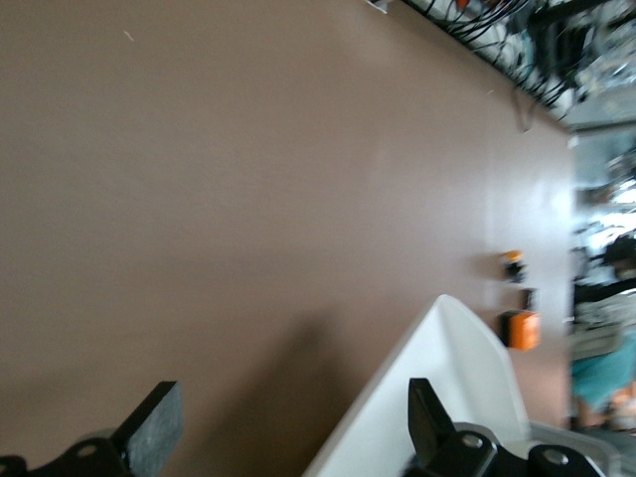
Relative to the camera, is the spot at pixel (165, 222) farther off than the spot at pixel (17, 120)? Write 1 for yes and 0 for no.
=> 1
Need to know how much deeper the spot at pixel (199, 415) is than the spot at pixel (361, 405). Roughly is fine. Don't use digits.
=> six centimetres
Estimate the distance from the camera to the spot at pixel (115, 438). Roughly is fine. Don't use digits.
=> eleven centimetres
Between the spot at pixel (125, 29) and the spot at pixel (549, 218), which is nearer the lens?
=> the spot at pixel (125, 29)
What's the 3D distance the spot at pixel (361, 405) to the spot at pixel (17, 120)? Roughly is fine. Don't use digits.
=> thirty-four centimetres
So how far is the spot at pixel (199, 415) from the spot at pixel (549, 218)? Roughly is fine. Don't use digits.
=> one hundred twenty-two centimetres
